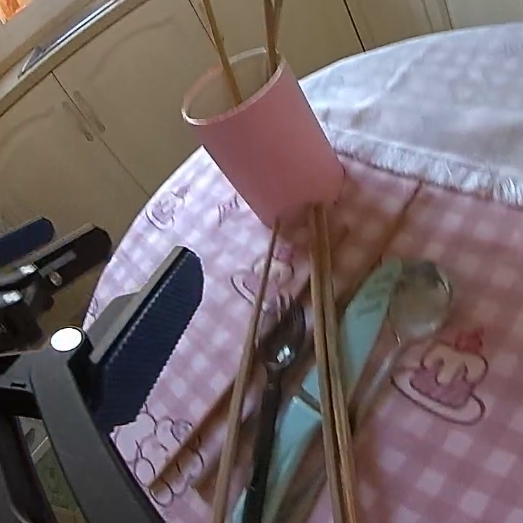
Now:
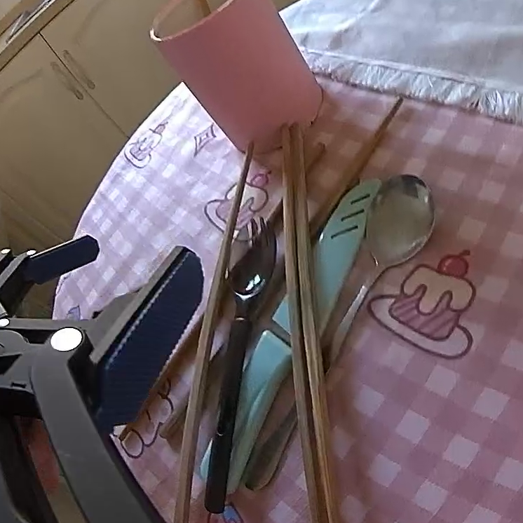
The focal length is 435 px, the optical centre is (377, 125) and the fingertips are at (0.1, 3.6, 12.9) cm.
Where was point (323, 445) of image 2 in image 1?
[350, 493]
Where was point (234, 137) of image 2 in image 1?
[261, 214]
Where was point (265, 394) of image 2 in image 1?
[295, 453]
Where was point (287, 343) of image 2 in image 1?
[316, 409]
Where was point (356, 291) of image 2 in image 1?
[380, 363]
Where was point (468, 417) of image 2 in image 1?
[480, 473]
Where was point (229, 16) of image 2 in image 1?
[261, 104]
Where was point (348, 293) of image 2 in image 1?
[372, 365]
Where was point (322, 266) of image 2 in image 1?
[348, 340]
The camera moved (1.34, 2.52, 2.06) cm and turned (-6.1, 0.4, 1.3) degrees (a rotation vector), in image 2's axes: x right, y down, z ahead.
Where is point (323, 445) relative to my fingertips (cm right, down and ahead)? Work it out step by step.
Match in image 1: (350, 493)
Lens distortion: too large to triangulate
Estimated depth ≈ 14.8 cm
Right of the camera ≈ -2.3 cm
Down from the camera ≈ 13.8 cm
Offset = (right, down, depth) - fingertips = (-2.3, 13.8, 14.8) - (0.1, 3.6, 12.9) = (-2.4, 10.2, 1.9) cm
Would the fingertips close on that exact spot? no
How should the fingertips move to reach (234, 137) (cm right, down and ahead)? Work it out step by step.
Match in image 1: (261, 214)
Lens distortion: too large to triangulate
Estimated depth ≈ 30.0 cm
Right of the camera ≈ -10.2 cm
Down from the camera ≈ 0.9 cm
Offset = (right, down, depth) - fingertips = (-10.2, 0.9, 30.0) - (0.1, 3.6, 12.9) = (-10.3, -2.7, 17.1) cm
Would the fingertips close on that exact spot? no
